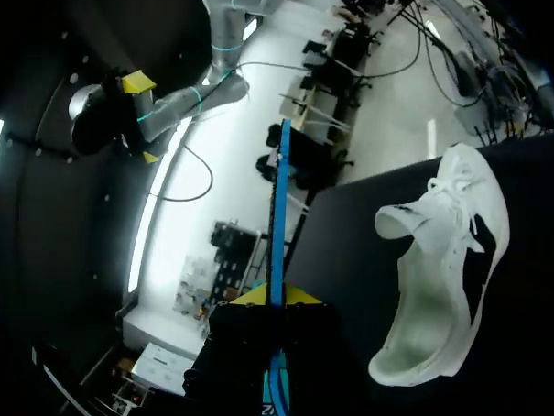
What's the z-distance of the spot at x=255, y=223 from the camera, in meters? 3.111 m
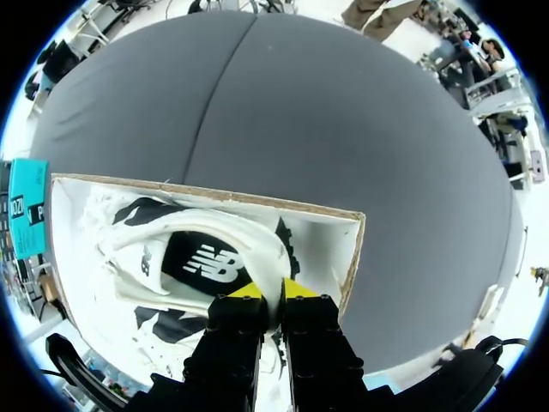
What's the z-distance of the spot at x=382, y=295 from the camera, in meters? 0.218 m
